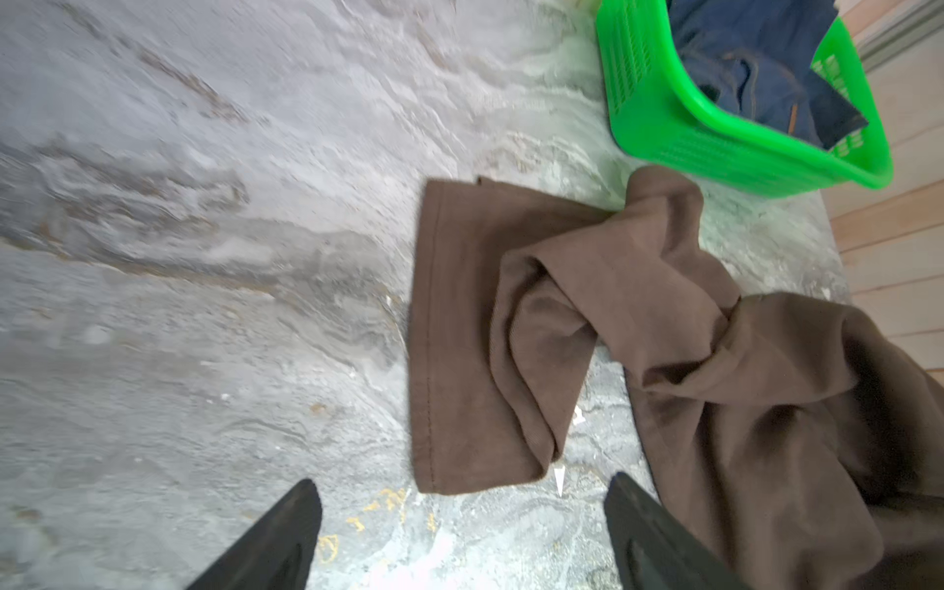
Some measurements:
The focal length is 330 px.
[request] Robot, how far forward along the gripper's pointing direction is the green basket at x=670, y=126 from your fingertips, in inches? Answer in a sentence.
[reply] Depth-wise, along the approach, the green basket at x=670, y=126 lies in front of the fingers by 11.2 in.
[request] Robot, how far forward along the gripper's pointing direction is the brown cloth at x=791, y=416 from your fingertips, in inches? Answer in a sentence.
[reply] Depth-wise, along the approach, the brown cloth at x=791, y=416 lies in front of the fingers by 6.8 in.
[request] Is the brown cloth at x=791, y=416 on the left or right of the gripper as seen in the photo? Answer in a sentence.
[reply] To grasp the brown cloth at x=791, y=416, the jaws have to slide right.
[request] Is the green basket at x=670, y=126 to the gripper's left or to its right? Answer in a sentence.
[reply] For alignment with the green basket at x=670, y=126, the direction of travel is right.
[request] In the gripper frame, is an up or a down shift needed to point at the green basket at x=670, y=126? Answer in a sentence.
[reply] To aim directly at the green basket at x=670, y=126, the end effector must shift, in its own frame, up.
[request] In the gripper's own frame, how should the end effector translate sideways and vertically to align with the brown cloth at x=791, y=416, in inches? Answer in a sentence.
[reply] The in-plane displacement from the gripper axis to the brown cloth at x=791, y=416 amounts to 12.5 in right and 5.6 in down.
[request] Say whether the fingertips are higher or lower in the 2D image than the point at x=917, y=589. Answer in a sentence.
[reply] The fingertips are higher in the 2D image.
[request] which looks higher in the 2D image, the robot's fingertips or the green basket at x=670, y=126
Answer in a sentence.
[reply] In the 2D image, the green basket at x=670, y=126 appears higher than the robot's fingertips.
